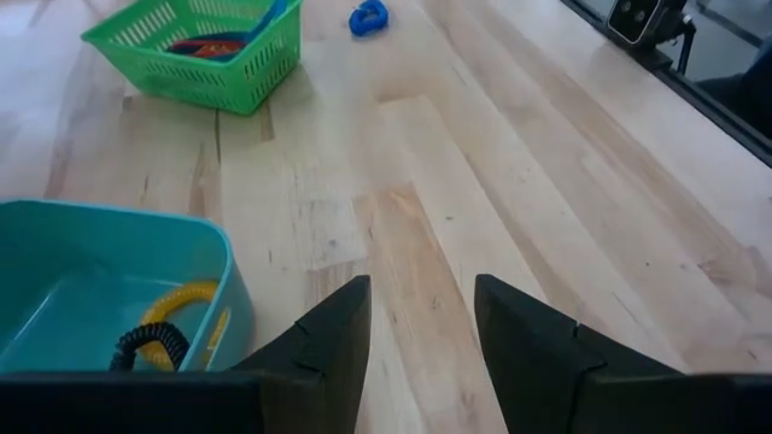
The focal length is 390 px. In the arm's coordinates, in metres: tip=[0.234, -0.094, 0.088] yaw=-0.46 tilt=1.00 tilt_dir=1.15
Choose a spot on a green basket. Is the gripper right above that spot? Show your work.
Green basket: at (232, 84)
Spot straight below the gripper: (422, 385)
Error right in the picture ≈ -0.133 m
Error up in the picture ≈ 0.208 m
Picture right, in the arm's axes = (cos(yaw), sin(yaw)) = (cos(-0.46), sin(-0.46)) = (0.896, -0.444)
Picture up, in the arm's axes = (-sin(yaw), cos(yaw)) = (0.444, 0.896)
Move = error right * picture right + error up * picture up = -0.133 * (0.896, -0.444) + 0.208 * (0.444, 0.896) = (-0.027, 0.245) m
New position = tip + move = (0.234, -0.094) + (-0.027, 0.245) = (0.207, 0.151) m
Distance to move = sqrt((-0.027)^2 + 0.245^2) = 0.246 m
Lined up (within 0.02 m)? 0.246 >= 0.02, so no
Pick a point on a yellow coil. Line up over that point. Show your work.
Yellow coil: at (197, 291)
Spot straight below the gripper: (422, 385)
Error right in the picture ≈ -0.124 m
Error up in the picture ≈ 0.050 m
Picture right, in the arm's axes = (cos(yaw), sin(yaw)) = (cos(-0.46), sin(-0.46)) = (0.896, -0.444)
Picture up, in the arm's axes = (-sin(yaw), cos(yaw)) = (0.444, 0.896)
Move = error right * picture right + error up * picture up = -0.124 * (0.896, -0.444) + 0.050 * (0.444, 0.896) = (-0.089, 0.100) m
New position = tip + move = (0.234, -0.094) + (-0.089, 0.100) = (0.145, 0.006) m
Distance to move = sqrt((-0.089)^2 + 0.100^2) = 0.134 m
Lined up already (within 0.02 m)? 0.134 >= 0.02, so no
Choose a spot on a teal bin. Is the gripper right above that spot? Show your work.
Teal bin: at (94, 259)
Spot straight below the gripper: (422, 385)
Error right in the picture ≈ -0.191 m
Error up in the picture ≈ 0.070 m
Picture right, in the arm's axes = (cos(yaw), sin(yaw)) = (cos(-0.46), sin(-0.46)) = (0.896, -0.444)
Picture up, in the arm's axes = (-sin(yaw), cos(yaw)) = (0.444, 0.896)
Move = error right * picture right + error up * picture up = -0.191 * (0.896, -0.444) + 0.070 * (0.444, 0.896) = (-0.140, 0.148) m
New position = tip + move = (0.234, -0.094) + (-0.140, 0.148) = (0.094, 0.054) m
Distance to move = sqrt((-0.140)^2 + 0.148^2) = 0.204 m
Lined up (within 0.02 m)? 0.204 >= 0.02, so no
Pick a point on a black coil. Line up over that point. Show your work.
Black coil: at (162, 332)
Spot straight below the gripper: (422, 385)
Error right in the picture ≈ -0.126 m
Error up in the picture ≈ 0.020 m
Picture right, in the arm's axes = (cos(yaw), sin(yaw)) = (cos(-0.46), sin(-0.46)) = (0.896, -0.444)
Picture up, in the arm's axes = (-sin(yaw), cos(yaw)) = (0.444, 0.896)
Move = error right * picture right + error up * picture up = -0.126 * (0.896, -0.444) + 0.020 * (0.444, 0.896) = (-0.104, 0.074) m
New position = tip + move = (0.234, -0.094) + (-0.104, 0.074) = (0.130, -0.020) m
Distance to move = sqrt((-0.104)^2 + 0.074^2) = 0.128 m
Lined up already (within 0.02 m)? 0.128 >= 0.02, so no
